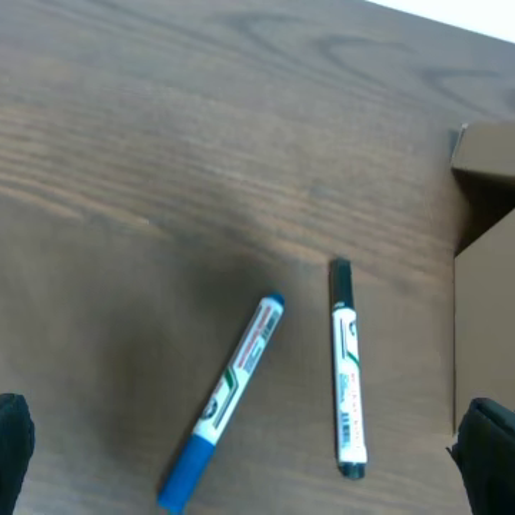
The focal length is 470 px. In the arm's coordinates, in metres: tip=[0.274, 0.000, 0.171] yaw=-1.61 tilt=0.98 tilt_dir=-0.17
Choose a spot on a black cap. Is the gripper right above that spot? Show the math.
Black cap: pixel (342, 283)
Spot straight below the gripper: (175, 481)
Error right in the image ≈ 0.102 m
Error up in the image ≈ 0.124 m
Image right, in the arm's axes = (cos(yaw), sin(yaw)) = (cos(-1.61), sin(-1.61)) = (-0.039, -0.999)
Image up, in the arm's axes = (-sin(yaw), cos(yaw)) = (0.999, -0.039)
Move = error right × image right + error up × image up = 0.102 × (-0.039, -0.999) + 0.124 × (0.999, -0.039) = (0.120, -0.107) m
New position = tip + move = (0.274, 0.000) + (0.120, -0.107) = (0.394, -0.107) m
Length of the move = √(0.120² + (-0.107)²) = 0.161 m
Lined up (within 0.02 m)? 0.161 ≥ 0.02, so no
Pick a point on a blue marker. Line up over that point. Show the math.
Blue marker: pixel (186, 472)
Spot straight below the gripper: (175, 481)
Error right in the image ≈ 0.005 m
Error up in the image ≈ 0.004 m
Image right, in the arm's axes = (cos(yaw), sin(yaw)) = (cos(-1.61), sin(-1.61)) = (-0.039, -0.999)
Image up, in the arm's axes = (-sin(yaw), cos(yaw)) = (0.999, -0.039)
Move = error right × image right + error up × image up = 0.005 × (-0.039, -0.999) + 0.004 × (0.999, -0.039) = (0.004, -0.005) m
New position = tip + move = (0.274, 0.000) + (0.004, -0.005) = (0.278, -0.005) m
Length of the move = √(0.004² + (-0.005)²) = 0.006 m
Lined up before moving (within 0.02 m)? 0.006 < 0.02, so yes
